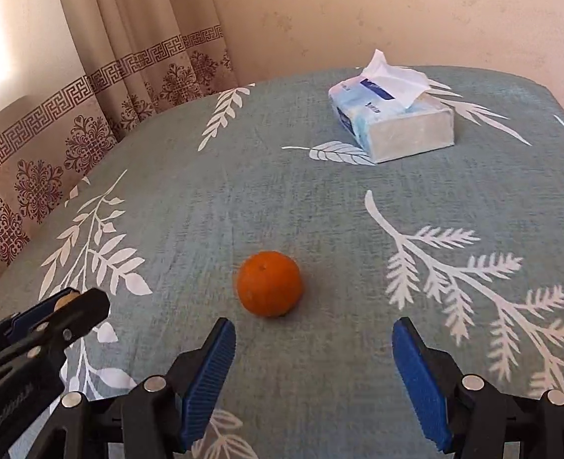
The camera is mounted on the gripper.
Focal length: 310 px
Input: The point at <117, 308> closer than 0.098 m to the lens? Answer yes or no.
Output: No
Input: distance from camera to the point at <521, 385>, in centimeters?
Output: About 10.4 cm
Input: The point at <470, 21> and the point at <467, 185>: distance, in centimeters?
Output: About 95.1 cm
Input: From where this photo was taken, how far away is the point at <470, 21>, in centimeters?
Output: About 70.2 cm
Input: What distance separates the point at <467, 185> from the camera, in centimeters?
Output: About 21.8 cm
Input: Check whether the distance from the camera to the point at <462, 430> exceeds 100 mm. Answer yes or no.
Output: No
